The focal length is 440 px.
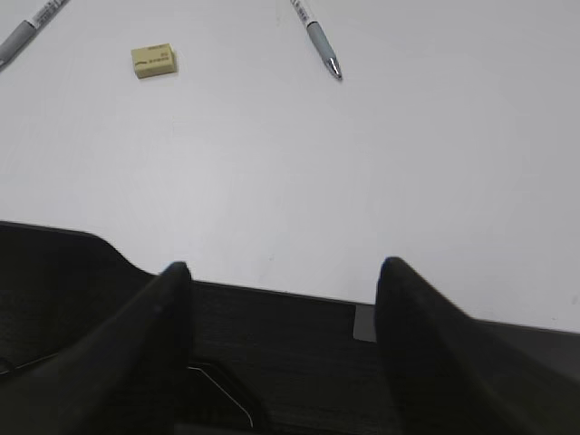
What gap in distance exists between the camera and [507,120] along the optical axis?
358 millimetres

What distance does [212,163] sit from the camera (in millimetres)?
345

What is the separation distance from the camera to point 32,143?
350mm

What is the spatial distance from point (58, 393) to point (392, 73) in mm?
355

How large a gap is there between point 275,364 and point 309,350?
0.084 m

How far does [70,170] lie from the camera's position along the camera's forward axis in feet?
1.126

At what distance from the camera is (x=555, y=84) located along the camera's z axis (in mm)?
369

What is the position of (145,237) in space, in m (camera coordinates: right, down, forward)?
(-0.107, 0.027, 0.327)

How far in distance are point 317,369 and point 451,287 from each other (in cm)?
76.7

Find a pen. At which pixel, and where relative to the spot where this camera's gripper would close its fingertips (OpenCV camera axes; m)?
(317, 37), offset (0.023, -0.162, 0.252)

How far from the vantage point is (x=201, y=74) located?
1.217ft

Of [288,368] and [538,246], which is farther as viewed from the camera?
[288,368]

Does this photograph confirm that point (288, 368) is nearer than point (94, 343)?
No

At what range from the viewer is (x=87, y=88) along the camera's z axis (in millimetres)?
366

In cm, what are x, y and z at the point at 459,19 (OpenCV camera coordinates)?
(14.5, -15.7, 39.0)

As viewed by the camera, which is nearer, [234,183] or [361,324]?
[234,183]

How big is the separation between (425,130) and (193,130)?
7.27 inches

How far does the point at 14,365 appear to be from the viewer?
1010mm
